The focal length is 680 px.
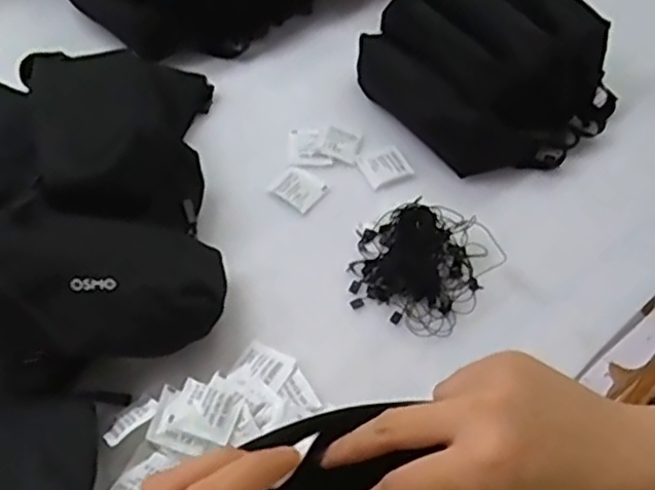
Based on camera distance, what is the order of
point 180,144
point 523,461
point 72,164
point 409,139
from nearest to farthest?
point 523,461
point 72,164
point 180,144
point 409,139

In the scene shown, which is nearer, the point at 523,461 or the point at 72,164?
the point at 523,461

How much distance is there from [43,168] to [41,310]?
0.363 ft

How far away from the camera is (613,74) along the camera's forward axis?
0.658 metres

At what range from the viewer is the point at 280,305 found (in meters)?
0.536

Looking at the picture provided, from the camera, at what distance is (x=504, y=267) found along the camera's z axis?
21.53 inches

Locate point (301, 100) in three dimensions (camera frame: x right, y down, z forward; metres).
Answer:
(-0.023, -0.135, 0.667)

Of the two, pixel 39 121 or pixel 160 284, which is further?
pixel 39 121

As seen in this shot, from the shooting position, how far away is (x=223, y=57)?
70.0cm

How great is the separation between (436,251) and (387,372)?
0.109 m

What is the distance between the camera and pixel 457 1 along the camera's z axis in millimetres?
634

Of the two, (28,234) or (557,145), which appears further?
(557,145)

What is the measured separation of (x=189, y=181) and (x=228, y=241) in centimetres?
5.6

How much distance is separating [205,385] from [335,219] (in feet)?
0.620

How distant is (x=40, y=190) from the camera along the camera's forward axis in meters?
0.477

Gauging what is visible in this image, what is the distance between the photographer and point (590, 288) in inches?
21.69

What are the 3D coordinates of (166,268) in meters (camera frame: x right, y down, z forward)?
(-0.109, 0.017, 0.472)

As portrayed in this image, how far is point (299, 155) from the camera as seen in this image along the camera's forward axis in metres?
0.626

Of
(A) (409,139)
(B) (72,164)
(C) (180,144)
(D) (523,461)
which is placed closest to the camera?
(D) (523,461)

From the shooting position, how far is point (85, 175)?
48.4 cm

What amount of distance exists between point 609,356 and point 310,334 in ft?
0.774

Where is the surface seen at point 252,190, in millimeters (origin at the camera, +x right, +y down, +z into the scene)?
(-63, -45, 601)

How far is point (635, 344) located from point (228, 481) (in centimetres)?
41.6
